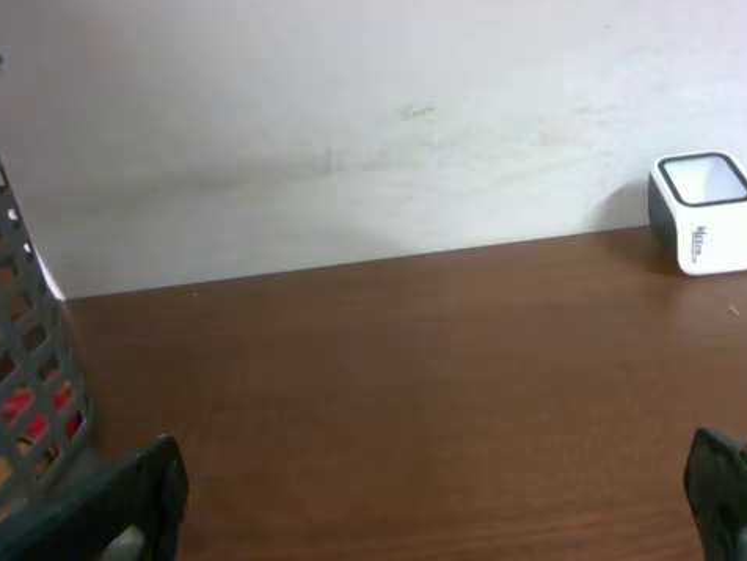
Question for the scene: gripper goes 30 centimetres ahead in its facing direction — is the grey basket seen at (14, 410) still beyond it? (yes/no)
No.
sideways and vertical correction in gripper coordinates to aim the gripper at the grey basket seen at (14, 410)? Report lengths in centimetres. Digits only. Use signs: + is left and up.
(25.9, -13.5)
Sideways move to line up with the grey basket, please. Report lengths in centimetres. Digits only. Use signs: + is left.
25.9
